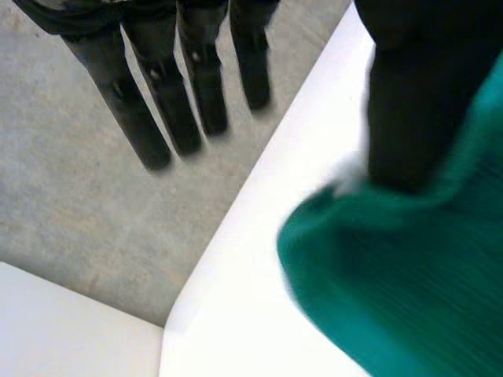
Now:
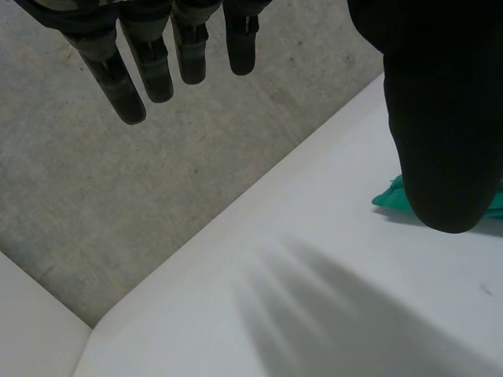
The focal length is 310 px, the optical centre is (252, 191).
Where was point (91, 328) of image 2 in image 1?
[162, 327]
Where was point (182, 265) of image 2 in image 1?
[237, 227]
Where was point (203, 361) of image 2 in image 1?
[326, 336]
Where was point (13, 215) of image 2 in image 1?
[33, 233]
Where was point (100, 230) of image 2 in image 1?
[131, 220]
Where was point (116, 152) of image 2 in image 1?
[116, 124]
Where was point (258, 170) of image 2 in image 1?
[286, 91]
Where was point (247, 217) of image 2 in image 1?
[296, 142]
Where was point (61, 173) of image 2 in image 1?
[65, 169]
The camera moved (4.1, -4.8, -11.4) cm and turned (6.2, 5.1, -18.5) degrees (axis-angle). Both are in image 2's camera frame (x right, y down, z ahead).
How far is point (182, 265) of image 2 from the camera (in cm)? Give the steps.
In image 1: (237, 227)
Lens distortion: small
With the camera's turn undone = (237, 227) rotated by (-6.2, -5.1, 18.5) degrees = (193, 250)
Parallax in y = 250 - 265 = -15 px
Pixels from centre = 250 - 191 = 59 px
Depth = (focal length * move down - pixels from centre * move ahead) / parallax = (310 * (-4.8) - 59 * (-11.4)) / (-15) = (-1488 - (-672.6)) / (-15) = -815.4 / (-15) = 54.4 cm
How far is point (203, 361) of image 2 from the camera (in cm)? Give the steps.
In image 1: (326, 336)
Lens distortion: small
With the camera's turn undone = (326, 336) rotated by (-6.2, -5.1, 18.5) degrees = (244, 390)
Parallax in x = 244 - 203 = 41 px
Pixels from centre = 244 - 252 = -8 px
Depth = (focal length * move right - pixels from centre * move ahead) / parallax = (310 * 4.1 - (-8) * (-11.4)) / 41 = (1271 - 91.2) / 41 = 1179.8 / 41 = 28.8 cm
